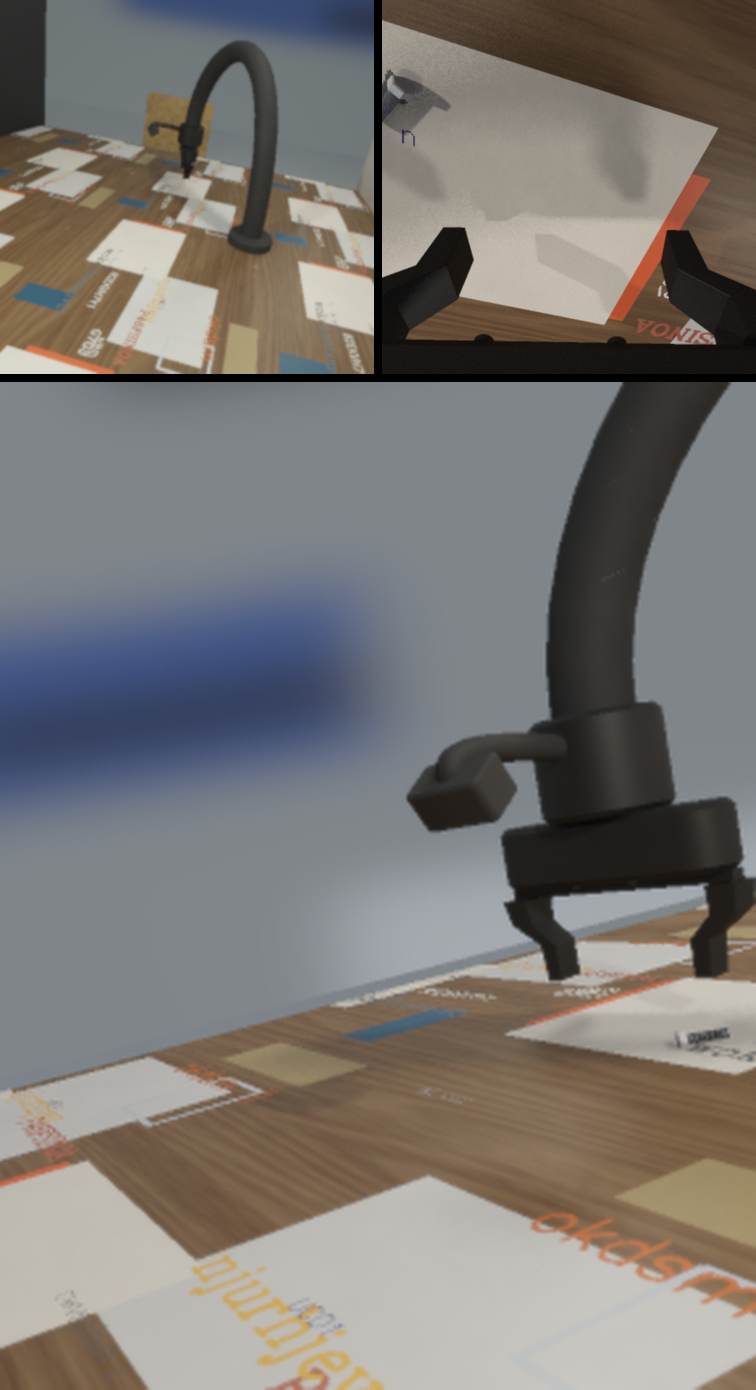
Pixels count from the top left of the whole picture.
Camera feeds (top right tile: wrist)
Still short of the bolt near (390, 100) after the jaws advance 3 centimeters straight ahead?
Answer: No.
lateral offset of the bolt near (390, 100) from the gripper fingers, in cm? Roughly is fine. Just the number. Count right as positive.
Answer: -6
